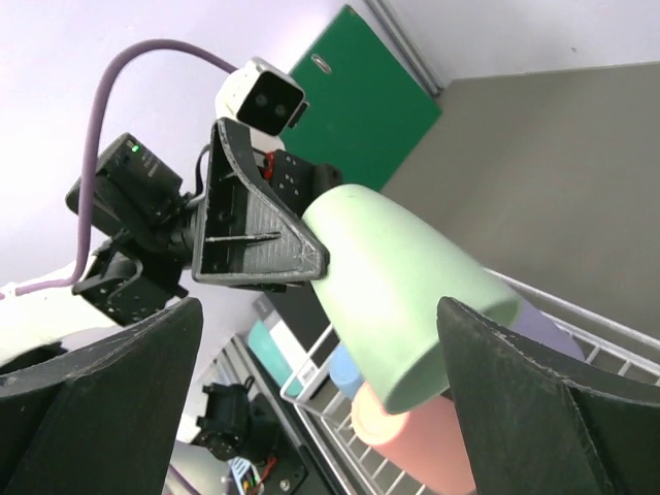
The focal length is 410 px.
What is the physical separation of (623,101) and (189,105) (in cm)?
69.7

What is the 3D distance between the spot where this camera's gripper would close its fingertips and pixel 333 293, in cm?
4.5

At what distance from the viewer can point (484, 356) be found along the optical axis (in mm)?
106

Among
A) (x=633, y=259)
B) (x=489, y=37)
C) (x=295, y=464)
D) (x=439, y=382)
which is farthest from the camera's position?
(x=489, y=37)

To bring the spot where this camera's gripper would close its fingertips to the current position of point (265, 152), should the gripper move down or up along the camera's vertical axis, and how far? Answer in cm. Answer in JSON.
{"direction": "up", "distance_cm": 9.2}

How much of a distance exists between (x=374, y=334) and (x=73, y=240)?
0.74m

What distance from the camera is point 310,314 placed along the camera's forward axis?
29.51 inches

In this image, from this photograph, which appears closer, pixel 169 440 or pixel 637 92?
pixel 169 440

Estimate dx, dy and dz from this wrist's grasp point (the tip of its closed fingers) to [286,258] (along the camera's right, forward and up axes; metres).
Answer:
(-0.019, 0.061, 0.016)

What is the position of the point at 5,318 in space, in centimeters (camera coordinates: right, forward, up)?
(-30.2, 37.1, -6.3)

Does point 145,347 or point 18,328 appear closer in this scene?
point 145,347

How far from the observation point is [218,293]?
34.30 inches

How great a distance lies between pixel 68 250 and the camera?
2.395 ft

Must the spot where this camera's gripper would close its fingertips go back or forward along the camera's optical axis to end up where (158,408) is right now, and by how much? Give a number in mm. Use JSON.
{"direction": "back", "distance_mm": 41}

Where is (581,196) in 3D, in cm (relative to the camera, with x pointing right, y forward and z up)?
(32.7, 52.0, 7.1)

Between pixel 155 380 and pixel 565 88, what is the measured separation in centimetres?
75.0

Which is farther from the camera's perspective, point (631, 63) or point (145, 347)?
point (631, 63)

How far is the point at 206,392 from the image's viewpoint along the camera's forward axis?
559 millimetres

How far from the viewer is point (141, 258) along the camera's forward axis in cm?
32.5

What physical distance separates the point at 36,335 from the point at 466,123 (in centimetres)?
74.1

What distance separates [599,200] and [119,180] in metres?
0.53

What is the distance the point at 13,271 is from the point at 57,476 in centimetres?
81.7

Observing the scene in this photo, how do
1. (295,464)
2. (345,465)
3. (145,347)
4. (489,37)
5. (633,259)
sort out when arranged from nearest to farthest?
(145,347)
(633,259)
(345,465)
(295,464)
(489,37)

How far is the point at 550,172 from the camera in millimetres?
574

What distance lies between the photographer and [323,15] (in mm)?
793

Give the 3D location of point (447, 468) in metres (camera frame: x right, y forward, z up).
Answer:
(0.103, 0.352, -0.191)

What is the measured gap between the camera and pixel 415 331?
6.26 inches
